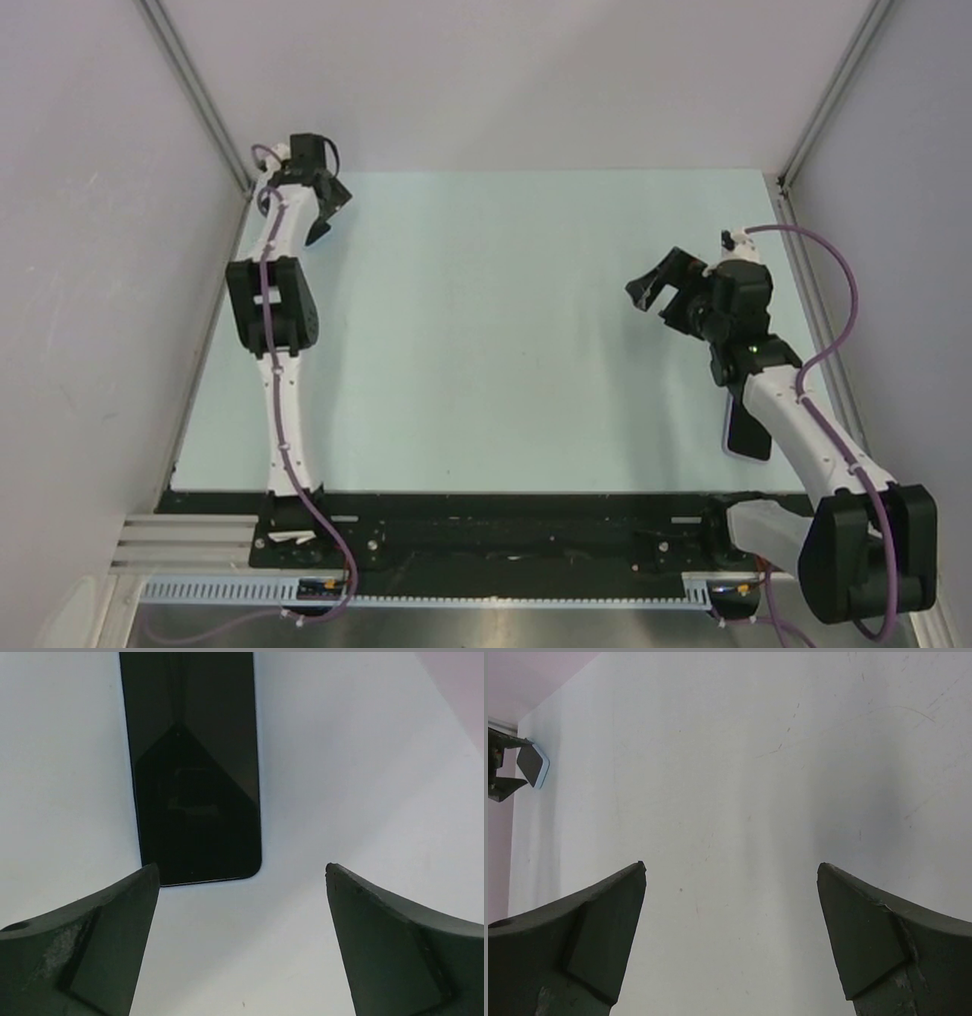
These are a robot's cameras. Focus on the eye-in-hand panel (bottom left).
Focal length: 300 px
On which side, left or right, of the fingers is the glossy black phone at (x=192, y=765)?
left

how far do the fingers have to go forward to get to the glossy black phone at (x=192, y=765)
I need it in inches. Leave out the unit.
2.1

